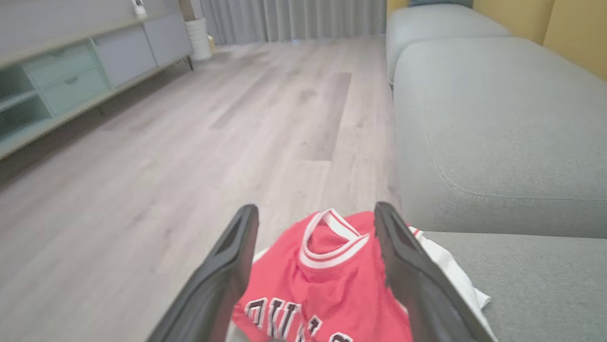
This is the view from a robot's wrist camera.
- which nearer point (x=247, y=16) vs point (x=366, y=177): point (x=366, y=177)
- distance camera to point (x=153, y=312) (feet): 2.4
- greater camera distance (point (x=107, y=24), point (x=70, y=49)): point (x=107, y=24)
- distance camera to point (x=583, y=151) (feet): 1.6
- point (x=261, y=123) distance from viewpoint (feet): 5.4
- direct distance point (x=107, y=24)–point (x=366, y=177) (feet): 7.6
